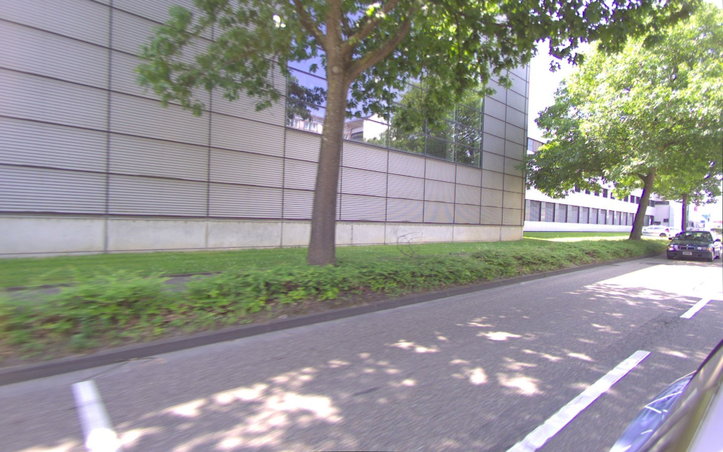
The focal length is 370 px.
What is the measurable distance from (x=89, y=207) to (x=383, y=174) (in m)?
11.3

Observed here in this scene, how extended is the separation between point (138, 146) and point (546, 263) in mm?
12468

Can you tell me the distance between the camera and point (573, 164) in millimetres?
21195

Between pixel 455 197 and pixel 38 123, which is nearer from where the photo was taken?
pixel 38 123

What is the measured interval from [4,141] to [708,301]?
15837mm

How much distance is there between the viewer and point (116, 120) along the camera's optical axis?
10.4 m

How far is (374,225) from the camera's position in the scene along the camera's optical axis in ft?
56.1

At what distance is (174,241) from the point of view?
1154 centimetres

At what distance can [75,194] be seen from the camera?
9.88m

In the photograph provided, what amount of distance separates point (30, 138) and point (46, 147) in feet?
1.19

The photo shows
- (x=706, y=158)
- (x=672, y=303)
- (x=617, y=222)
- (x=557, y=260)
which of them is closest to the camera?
(x=672, y=303)

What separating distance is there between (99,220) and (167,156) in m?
2.52

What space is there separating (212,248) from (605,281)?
456 inches

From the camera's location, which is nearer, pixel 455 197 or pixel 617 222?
pixel 455 197

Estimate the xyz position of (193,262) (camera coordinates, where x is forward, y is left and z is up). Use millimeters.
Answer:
(9188, 4006, -971)

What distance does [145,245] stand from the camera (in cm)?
1104

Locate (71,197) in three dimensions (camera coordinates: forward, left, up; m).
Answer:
(9.84, 7.50, 0.61)

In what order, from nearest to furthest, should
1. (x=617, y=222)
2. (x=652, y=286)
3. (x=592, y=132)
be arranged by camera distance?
(x=652, y=286), (x=592, y=132), (x=617, y=222)

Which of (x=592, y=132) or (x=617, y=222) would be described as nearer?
(x=592, y=132)

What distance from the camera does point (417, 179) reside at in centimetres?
1893

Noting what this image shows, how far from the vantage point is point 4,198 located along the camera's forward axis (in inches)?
354

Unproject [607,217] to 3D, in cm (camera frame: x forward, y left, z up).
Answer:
(5774, -3877, 63)

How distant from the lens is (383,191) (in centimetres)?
1736
